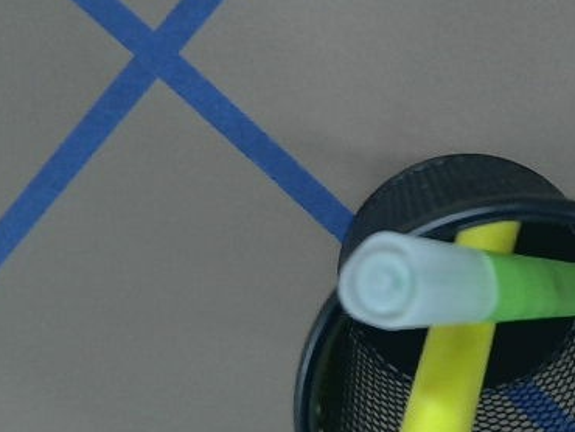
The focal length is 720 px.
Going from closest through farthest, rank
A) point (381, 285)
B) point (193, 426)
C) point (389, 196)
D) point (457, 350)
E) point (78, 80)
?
point (381, 285)
point (457, 350)
point (389, 196)
point (78, 80)
point (193, 426)

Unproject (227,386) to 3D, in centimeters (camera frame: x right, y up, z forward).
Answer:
(-2.0, -5.9, 24.9)

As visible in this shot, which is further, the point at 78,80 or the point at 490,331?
the point at 78,80

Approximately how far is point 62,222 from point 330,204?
0.090 meters

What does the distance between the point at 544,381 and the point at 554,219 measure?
11.3cm

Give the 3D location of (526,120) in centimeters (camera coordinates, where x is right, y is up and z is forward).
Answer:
(7.4, 3.0, 21.8)

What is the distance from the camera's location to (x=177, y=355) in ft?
0.817

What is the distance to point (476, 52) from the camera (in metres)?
0.216

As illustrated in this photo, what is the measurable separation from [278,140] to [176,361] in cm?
8.5

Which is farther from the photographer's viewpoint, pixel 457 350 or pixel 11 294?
pixel 11 294

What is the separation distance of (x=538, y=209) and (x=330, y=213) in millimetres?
105

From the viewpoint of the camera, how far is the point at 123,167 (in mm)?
238

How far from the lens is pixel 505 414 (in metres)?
0.230

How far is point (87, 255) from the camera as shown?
246 mm

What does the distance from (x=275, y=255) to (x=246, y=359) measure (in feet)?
0.126

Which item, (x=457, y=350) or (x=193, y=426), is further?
(x=193, y=426)

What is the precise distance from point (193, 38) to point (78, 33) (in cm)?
3.7

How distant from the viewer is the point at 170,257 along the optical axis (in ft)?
0.794

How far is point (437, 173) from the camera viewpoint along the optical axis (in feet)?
0.677

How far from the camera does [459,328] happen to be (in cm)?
16.5

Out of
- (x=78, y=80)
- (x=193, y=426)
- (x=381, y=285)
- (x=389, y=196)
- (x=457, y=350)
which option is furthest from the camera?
(x=193, y=426)

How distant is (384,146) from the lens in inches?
8.88

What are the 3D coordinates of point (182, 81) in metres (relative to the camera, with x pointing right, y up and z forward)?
(-0.033, 0.043, 0.229)
